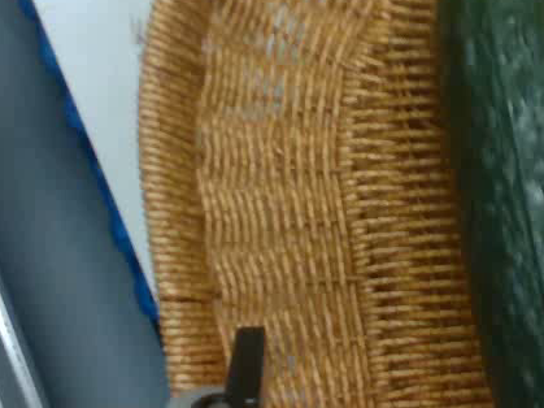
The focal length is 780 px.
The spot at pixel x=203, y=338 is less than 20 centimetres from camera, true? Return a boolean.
False
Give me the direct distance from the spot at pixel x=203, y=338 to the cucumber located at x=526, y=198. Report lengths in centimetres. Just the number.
11.2
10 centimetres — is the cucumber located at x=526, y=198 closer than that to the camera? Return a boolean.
False
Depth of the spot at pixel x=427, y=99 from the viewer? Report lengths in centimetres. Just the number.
28.1
